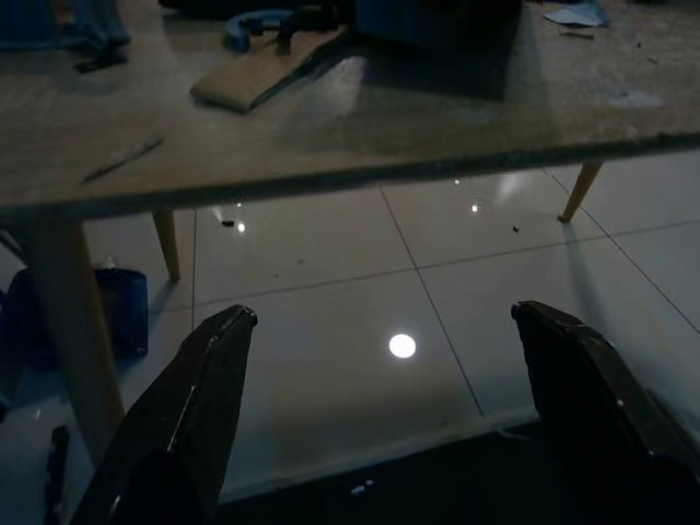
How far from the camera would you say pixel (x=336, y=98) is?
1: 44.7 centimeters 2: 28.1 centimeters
2
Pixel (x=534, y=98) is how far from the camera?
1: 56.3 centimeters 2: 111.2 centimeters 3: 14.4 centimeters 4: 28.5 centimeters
4
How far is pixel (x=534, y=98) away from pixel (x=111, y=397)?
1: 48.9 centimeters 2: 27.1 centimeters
1
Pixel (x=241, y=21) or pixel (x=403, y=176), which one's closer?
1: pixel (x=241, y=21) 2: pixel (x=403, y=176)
2
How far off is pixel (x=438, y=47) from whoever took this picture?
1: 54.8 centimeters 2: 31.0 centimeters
2
